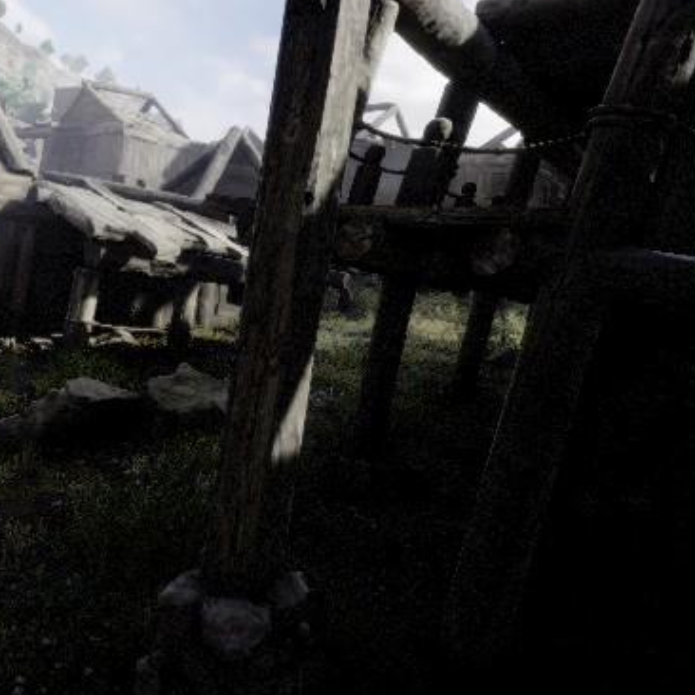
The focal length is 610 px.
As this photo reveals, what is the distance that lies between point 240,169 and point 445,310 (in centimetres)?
870

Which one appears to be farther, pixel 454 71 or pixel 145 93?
pixel 145 93

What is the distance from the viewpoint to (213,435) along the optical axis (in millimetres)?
8259

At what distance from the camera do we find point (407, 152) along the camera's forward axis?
93.6ft

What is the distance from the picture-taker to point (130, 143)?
116 feet

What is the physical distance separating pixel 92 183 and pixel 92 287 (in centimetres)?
340

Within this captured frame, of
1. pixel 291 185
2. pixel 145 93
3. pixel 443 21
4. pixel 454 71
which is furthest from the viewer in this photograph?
pixel 145 93

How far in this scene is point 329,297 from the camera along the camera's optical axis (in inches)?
942

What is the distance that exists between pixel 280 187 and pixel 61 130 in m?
42.5

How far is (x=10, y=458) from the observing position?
666 cm

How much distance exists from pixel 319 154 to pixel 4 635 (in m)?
3.60

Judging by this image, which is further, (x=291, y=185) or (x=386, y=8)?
(x=386, y=8)

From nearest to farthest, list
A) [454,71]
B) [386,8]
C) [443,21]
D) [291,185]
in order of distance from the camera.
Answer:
[291,185], [386,8], [443,21], [454,71]

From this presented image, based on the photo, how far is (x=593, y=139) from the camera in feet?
12.5

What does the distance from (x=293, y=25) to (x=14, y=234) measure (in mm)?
10587

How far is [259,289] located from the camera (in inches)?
108

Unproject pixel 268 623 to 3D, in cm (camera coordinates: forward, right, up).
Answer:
(277, -36, -121)

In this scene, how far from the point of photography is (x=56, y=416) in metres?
7.05

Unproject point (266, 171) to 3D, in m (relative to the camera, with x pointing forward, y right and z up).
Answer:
(2.72, -0.37, 0.81)

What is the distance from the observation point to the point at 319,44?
8.47 ft

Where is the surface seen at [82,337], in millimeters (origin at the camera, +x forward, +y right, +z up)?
(10451, -4690, 201)

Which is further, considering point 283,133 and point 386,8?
point 386,8

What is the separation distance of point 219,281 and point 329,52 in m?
10.7
